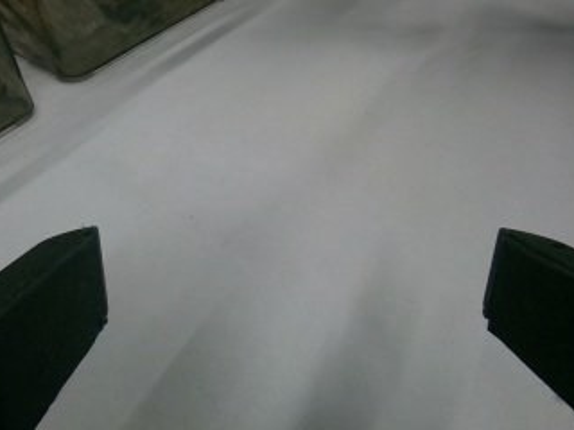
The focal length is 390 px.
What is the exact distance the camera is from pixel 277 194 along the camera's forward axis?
17.0 centimetres

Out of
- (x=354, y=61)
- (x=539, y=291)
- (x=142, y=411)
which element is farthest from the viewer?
(x=354, y=61)

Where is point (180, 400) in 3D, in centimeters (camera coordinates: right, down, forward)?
(-3.2, 5.5, 11.4)

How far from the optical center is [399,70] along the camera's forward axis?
249 millimetres

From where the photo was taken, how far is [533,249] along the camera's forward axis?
0.232 ft

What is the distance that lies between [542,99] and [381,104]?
0.109 metres

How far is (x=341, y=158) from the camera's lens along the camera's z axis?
0.191 m

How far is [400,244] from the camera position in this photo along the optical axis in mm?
163

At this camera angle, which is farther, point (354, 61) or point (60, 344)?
point (354, 61)

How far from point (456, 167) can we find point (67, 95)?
199 millimetres

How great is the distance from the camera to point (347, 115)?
21.3 centimetres

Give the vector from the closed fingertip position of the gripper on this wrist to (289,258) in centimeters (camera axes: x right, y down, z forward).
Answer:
(-0.1, 0.9, 3.7)

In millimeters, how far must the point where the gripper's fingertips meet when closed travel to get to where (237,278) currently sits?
38

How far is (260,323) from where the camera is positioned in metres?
0.133

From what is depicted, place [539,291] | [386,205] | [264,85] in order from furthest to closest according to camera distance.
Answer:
[264,85], [386,205], [539,291]

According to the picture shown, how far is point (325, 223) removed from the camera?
164 millimetres

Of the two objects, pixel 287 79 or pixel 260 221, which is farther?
pixel 287 79

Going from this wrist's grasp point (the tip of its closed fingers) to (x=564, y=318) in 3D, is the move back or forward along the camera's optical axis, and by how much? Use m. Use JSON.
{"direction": "back", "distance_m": 0.050}

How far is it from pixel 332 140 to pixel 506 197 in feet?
0.282

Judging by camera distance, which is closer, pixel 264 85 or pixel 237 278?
pixel 237 278

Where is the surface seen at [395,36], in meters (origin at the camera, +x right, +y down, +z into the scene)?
(0.075, -0.125, 0.277)

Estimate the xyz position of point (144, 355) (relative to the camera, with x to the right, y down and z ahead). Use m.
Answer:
(-0.045, 0.045, 0.120)

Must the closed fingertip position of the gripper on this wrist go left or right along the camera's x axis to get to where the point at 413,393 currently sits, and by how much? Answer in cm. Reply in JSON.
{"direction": "right", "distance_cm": 3.9}

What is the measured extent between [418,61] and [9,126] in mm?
239

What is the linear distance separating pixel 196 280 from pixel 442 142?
148 millimetres

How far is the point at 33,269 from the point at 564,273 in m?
0.087

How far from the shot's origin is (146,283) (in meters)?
0.135
